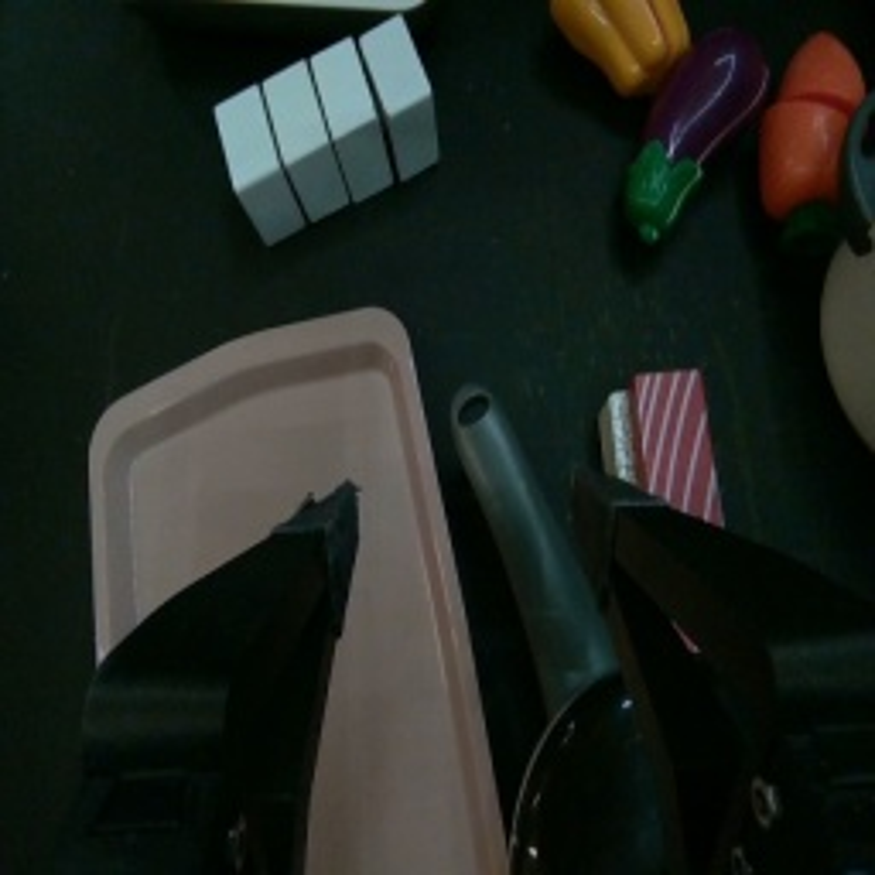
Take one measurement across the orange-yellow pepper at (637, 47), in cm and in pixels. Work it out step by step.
Actual span ≈ 4.8 cm
Opposite edges: (575, 47), (685, 47)
Span in the image = 685 − 575 = 110 px
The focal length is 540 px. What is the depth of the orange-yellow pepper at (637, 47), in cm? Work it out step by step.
Distance from the camera = focal length × actual span ÷ span in the image = 540 × 4.8 ÷ 110 = 23.6 cm
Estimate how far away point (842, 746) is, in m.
0.070
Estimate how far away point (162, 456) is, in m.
0.248
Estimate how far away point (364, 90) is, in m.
0.235
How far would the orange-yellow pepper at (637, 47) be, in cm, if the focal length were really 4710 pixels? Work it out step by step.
Distance from the camera = focal length × actual span ÷ span in the image = 4710 × 4.8 ÷ 110 = 205.5 cm
